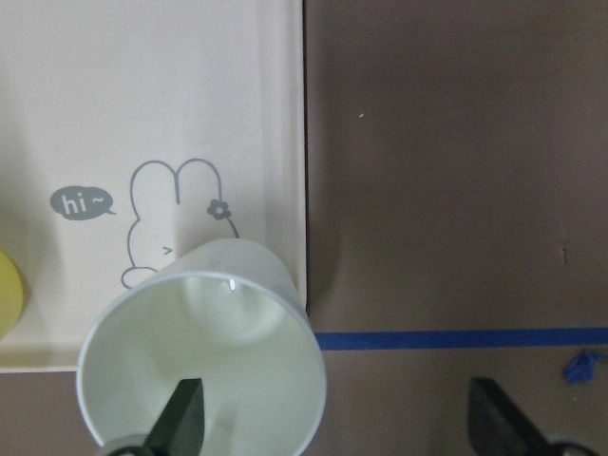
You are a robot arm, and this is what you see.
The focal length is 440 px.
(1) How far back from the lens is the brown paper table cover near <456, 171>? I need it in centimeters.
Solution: 20.9
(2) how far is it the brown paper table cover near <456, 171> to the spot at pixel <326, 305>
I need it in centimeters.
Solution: 9.1
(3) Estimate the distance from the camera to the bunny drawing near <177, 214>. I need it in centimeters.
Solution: 20.8
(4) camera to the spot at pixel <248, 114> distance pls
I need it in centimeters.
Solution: 19.8
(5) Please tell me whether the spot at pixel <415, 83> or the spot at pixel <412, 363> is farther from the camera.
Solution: spot at pixel <412, 363>
